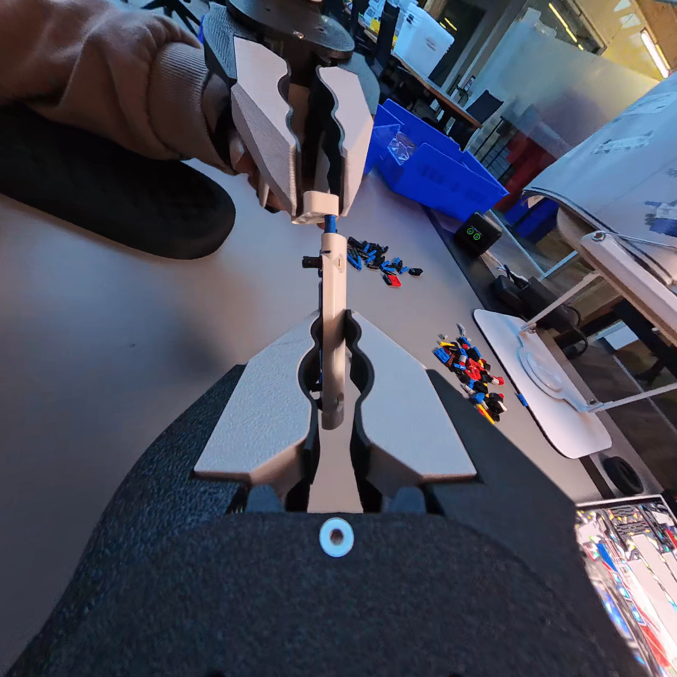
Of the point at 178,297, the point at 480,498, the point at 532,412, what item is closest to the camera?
the point at 480,498

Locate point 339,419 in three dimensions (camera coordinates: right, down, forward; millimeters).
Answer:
(0, 37, 129)

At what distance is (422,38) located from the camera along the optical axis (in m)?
3.352

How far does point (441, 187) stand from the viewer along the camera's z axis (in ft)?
1.994

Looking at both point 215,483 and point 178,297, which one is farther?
point 178,297

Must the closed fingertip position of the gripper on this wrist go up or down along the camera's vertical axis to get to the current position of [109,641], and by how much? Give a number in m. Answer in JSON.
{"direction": "down", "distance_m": 0.056}

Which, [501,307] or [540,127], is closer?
[501,307]

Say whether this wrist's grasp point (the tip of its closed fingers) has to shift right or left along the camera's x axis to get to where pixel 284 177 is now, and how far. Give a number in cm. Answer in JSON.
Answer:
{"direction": "left", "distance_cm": 2.2}

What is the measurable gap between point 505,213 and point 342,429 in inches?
224.66

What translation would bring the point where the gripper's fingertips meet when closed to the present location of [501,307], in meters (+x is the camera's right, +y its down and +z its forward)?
(0.292, -0.041, 0.356)

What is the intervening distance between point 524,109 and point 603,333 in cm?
357.2

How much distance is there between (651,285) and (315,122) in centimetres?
35.1

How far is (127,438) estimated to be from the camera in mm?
154

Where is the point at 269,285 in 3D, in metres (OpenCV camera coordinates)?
(-0.066, -0.051, 0.271)

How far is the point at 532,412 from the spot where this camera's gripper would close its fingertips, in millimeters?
331

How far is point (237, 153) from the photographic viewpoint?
0.199 m

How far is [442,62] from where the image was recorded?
383.5 cm

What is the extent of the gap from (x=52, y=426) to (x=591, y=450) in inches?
20.68

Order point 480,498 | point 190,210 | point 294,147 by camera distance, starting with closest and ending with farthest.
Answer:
point 480,498 → point 294,147 → point 190,210

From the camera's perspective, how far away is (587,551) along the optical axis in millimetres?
253

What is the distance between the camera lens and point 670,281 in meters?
0.279

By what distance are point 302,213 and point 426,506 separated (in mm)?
111

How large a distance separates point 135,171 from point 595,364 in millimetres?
3521

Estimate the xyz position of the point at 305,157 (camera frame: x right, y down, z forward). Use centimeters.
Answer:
(-2.2, -12.1, 19.0)

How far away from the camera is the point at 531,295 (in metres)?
0.505

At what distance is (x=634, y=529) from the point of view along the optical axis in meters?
0.285

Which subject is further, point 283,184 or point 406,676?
point 283,184
